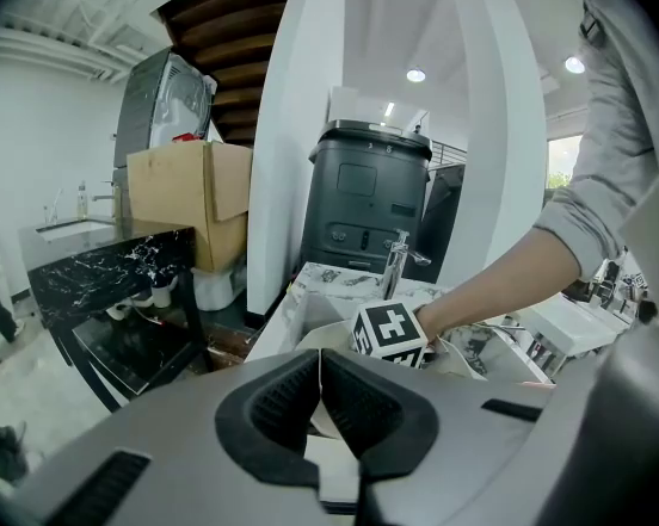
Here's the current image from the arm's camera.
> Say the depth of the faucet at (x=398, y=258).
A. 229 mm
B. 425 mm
B.
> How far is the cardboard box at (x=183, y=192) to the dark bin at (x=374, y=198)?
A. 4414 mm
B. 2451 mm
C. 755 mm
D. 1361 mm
C.
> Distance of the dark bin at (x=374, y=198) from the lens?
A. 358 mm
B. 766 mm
B.
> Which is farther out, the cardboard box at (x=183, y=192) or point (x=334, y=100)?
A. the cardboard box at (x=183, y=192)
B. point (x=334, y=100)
B.
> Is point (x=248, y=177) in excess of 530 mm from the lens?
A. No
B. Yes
B.
